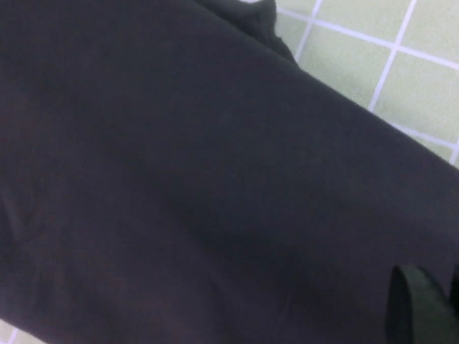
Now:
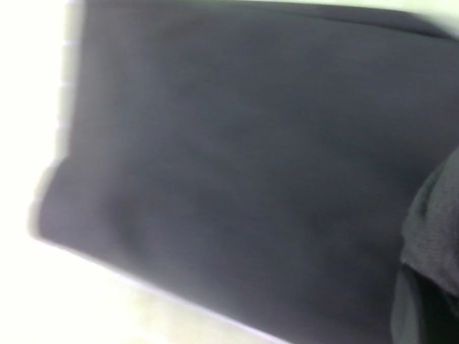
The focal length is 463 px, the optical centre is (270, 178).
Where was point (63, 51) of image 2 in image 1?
out of view
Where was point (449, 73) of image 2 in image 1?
[310, 79]
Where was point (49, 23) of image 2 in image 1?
out of view
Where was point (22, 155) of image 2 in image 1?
out of view
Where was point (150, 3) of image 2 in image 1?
out of view
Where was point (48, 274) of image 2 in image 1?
out of view
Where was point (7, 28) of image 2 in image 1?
out of view
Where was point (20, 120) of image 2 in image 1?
out of view
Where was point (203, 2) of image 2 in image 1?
out of view
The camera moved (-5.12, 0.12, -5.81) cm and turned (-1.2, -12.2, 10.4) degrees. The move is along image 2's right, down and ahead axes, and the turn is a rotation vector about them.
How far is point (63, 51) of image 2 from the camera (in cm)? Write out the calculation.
In image 1: out of view, so can't triangulate
Estimated depth: about 42.0 cm
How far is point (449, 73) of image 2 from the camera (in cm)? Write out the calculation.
In image 1: (310, 79)
Lens distortion: small
With the camera's turn undone = (310, 79) rotated by (1.2, 12.2, -10.4) degrees = (392, 50)
Parallax in x = 392 - 449 = -57 px
Pixels from centre = 392 - 270 = 122 px
Depth = (focal length * move right - pixels from centre * move ahead) / parallax = (463 * (-5.12) - 122 * (-5.81)) / (-57) = (-2370.56 - (-708.82)) / (-57) = -1661.74 / (-57) = 29.2 cm
